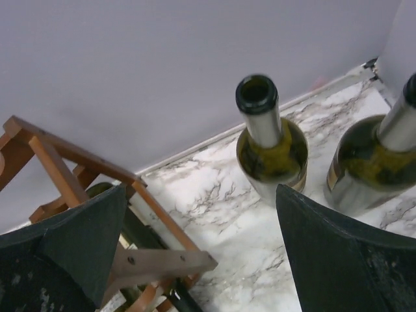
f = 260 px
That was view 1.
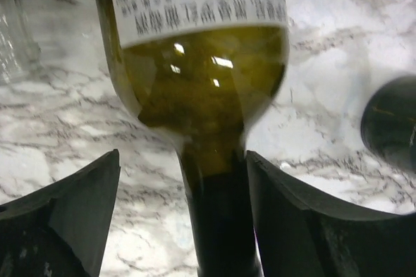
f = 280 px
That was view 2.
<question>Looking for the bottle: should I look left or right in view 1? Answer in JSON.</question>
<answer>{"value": "right"}</answer>
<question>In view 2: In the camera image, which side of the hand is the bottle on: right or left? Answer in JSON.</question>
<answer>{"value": "right"}</answer>
